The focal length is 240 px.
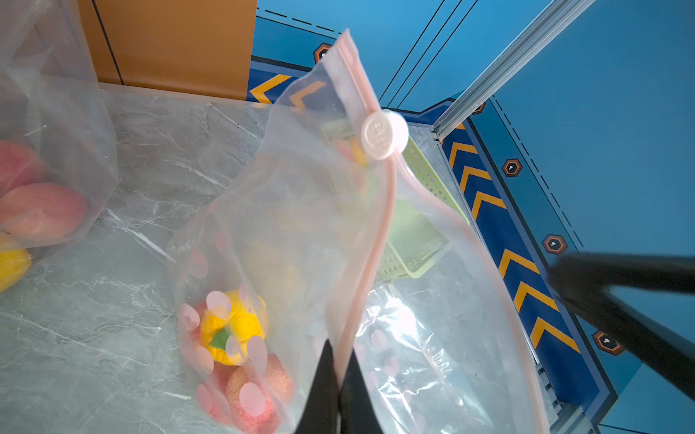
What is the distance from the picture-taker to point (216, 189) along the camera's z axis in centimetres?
39.7

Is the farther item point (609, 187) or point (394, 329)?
point (609, 187)

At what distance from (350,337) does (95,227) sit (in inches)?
15.47

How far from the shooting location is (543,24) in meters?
0.530

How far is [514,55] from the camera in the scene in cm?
58.4

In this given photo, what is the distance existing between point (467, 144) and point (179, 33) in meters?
0.727

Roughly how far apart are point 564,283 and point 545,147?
645 mm

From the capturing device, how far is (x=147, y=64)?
407 mm

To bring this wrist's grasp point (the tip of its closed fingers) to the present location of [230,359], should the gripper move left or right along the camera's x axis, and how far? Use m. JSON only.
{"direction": "left", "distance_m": 0.123}

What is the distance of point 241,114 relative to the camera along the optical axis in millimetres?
475

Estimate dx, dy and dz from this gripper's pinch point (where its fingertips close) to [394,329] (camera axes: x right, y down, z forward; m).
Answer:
(0.094, 0.141, 0.331)

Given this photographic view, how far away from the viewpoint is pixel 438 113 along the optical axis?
75.2cm

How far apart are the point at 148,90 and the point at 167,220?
23.1cm

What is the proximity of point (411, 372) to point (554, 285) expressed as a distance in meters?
0.389

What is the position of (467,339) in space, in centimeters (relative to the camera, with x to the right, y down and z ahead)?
(25.2, 23.7, 48.3)

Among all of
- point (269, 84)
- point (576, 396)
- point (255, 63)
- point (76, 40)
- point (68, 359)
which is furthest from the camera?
point (576, 396)

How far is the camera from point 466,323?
0.497 metres

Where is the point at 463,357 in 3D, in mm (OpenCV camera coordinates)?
(234, 258, 463)

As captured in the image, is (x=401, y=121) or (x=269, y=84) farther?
(x=269, y=84)

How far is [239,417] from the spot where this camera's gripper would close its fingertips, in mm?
255

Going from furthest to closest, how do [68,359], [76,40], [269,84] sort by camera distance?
[269,84] → [68,359] → [76,40]

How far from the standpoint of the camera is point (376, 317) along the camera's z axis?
42.0cm

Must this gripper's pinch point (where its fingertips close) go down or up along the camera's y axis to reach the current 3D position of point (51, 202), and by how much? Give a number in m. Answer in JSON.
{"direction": "up", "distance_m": 0.060}

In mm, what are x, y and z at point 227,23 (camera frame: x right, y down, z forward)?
(-179, -281, 386)

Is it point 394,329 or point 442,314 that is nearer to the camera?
point 394,329

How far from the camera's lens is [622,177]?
1.538ft

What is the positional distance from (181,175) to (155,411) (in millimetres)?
288
